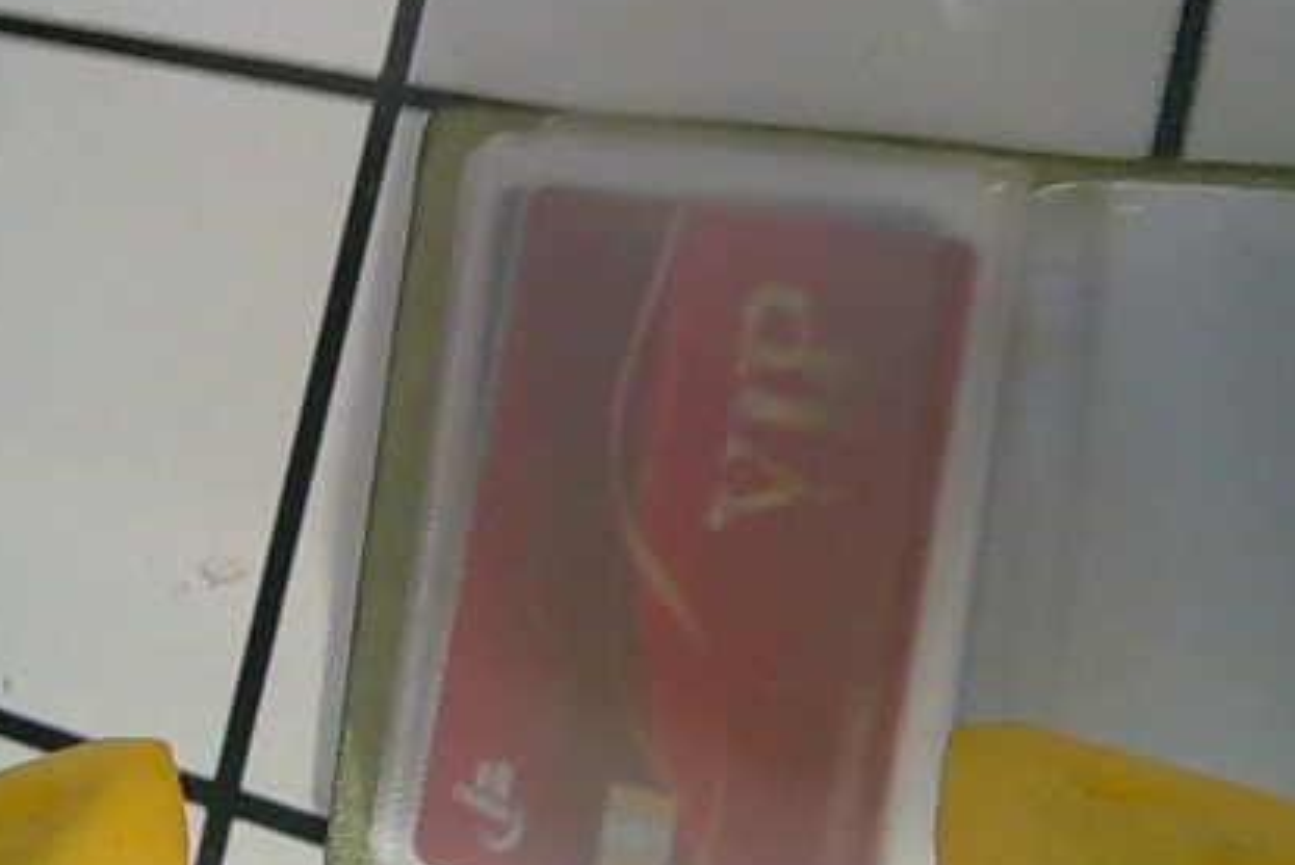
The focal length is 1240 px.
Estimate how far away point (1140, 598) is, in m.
0.143
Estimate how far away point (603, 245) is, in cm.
15.5
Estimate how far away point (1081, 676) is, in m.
0.141
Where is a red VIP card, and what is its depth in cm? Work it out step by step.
Location: (725, 379)
Endpoints: (468, 538), (918, 609)
Size in pixels = √((918 − 468)² + (609 − 538)²) = 456 px
Real size ≈ 5.4 cm
Depth = focal length × real size ÷ size in pixels = 1240 × 5.4 ÷ 456 = 14.7 cm
